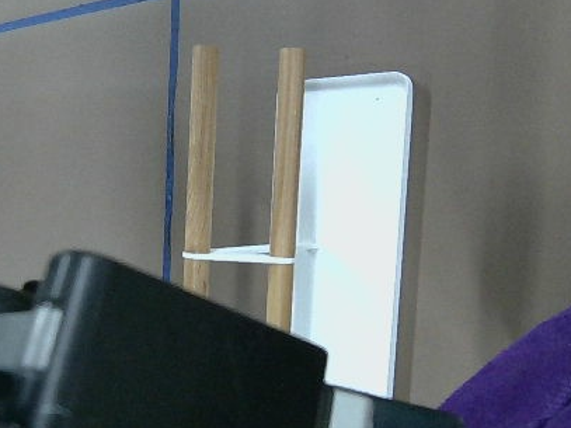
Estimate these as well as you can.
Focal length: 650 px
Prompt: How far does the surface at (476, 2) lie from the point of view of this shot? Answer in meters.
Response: 0.421 meters

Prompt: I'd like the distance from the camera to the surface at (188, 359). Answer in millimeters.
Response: 101 millimeters

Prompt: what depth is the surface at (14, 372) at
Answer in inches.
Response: 3.8 inches

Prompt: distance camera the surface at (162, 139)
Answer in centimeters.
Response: 59.2 centimeters

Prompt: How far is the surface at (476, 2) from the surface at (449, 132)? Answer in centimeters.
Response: 8.1 centimeters

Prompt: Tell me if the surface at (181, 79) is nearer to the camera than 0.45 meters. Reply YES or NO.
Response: NO

